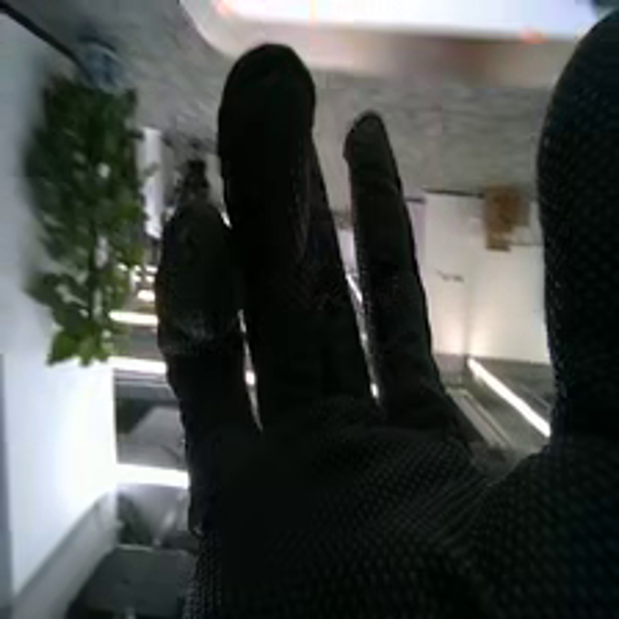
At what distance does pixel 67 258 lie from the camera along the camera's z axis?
47.25 inches

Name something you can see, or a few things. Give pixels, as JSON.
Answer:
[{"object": "leafy green plant", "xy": [75, 208]}]
